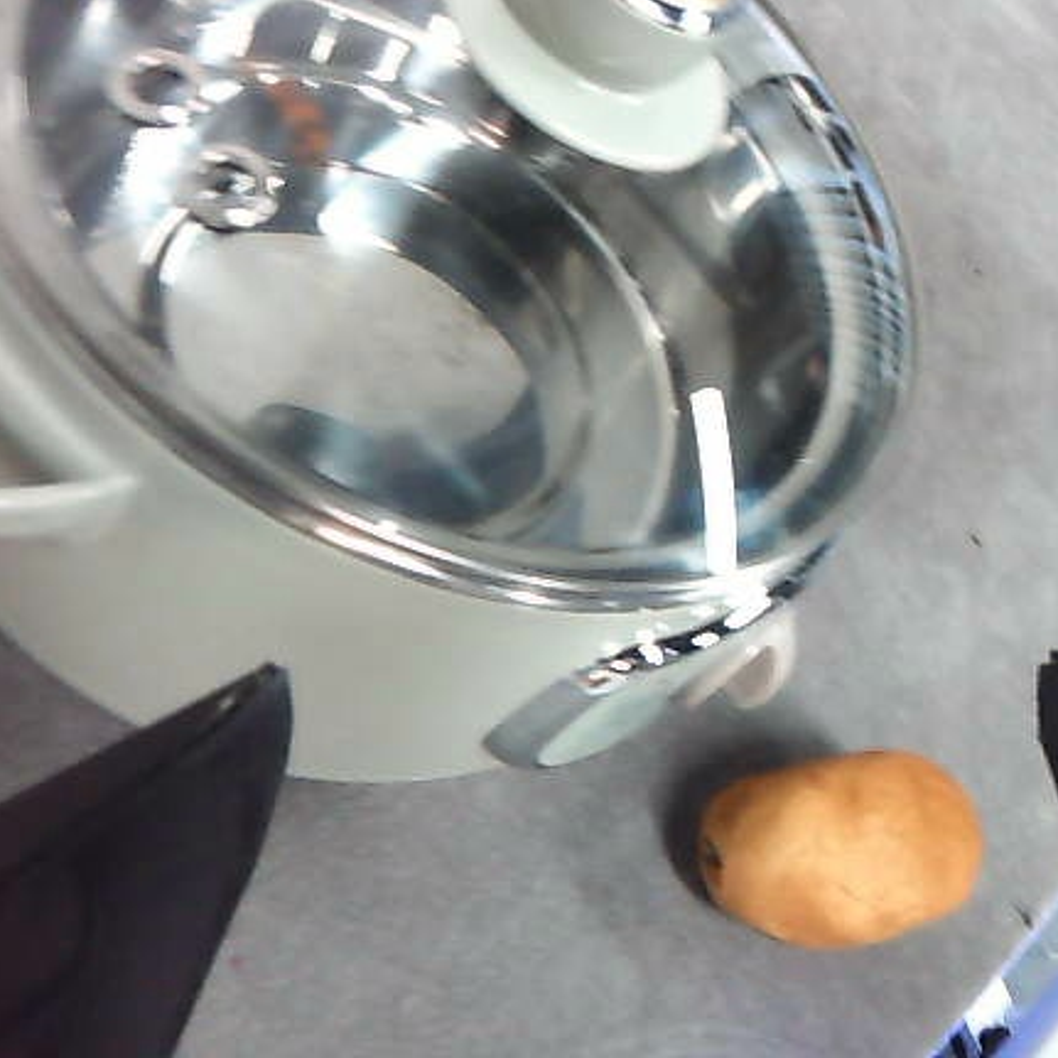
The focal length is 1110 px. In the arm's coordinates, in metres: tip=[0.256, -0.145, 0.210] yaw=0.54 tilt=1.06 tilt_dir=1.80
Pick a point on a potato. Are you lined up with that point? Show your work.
Potato: pixel (848, 850)
Going straight down, the gripper lands at: (265, 1002)
Gap right in the image ≈ 0.152 m
Gap up in the image ≈ 0.048 m
Image right, in the arm's axes = (cos(yaw), sin(yaw)) = (cos(0.54), sin(0.54)) = (0.858, 0.514)
Image up, in the arm's axes = (-sin(yaw), cos(yaw)) = (-0.514, 0.858)
Move = gap right * image right + gap up * image up = 0.152 * (0.858, 0.514) + 0.048 * (-0.514, 0.858) = (0.106, 0.119) m
New position = tip + move = (0.256, -0.145) + (0.106, 0.119) = (0.362, -0.026) m
Length of the move = sqrt(0.106^2 + 0.119^2) = 0.159 m
Lined up (within 0.02 m)? 0.159 >= 0.02, so no
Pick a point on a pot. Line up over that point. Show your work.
Pot: pixel (438, 393)
Going straight down, the gripper lands at: (265, 1002)
Gap right in the image ≈ 0.013 m
Gap up in the image ≈ 0.185 m
Image right, in the arm's axes = (cos(yaw), sin(yaw)) = (cos(0.54), sin(0.54)) = (0.858, 0.514)
Image up, in the arm's axes = (-sin(yaw), cos(yaw)) = (-0.514, 0.858)
Move = gap right * image right + gap up * image up = 0.013 * (0.858, 0.514) + 0.185 * (-0.514, 0.858) = (-0.084, 0.165) m
New position = tip + move = (0.256, -0.145) + (-0.084, 0.165) = (0.172, 0.020) m
Length of the move = sqrt((-0.084)^2 + 0.165^2) = 0.185 m
Lined up before the move (within 0.02 m)? 0.185 >= 0.02, so no
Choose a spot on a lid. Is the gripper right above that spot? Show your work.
Lid: pixel (514, 364)
Going straight down, the gripper lands at: (265, 1002)
Gap right in the image ≈ 0.038 m
Gap up in the image ≈ 0.205 m
Image right, in the arm's axes = (cos(yaw), sin(yaw)) = (cos(0.54), sin(0.54)) = (0.858, 0.514)
Image up, in the arm's axes = (-sin(yaw), cos(yaw)) = (-0.514, 0.858)
Move = gap right * image right + gap up * image up = 0.038 * (0.858, 0.514) + 0.205 * (-0.514, 0.858) = (-0.073, 0.195) m
New position = tip + move = (0.256, -0.145) + (-0.073, 0.195) = (0.183, 0.050) m
Length of the move = sqrt((-0.073)^2 + 0.195^2) = 0.208 m
Lined up (within 0.02 m)? 0.208 >= 0.02, so no
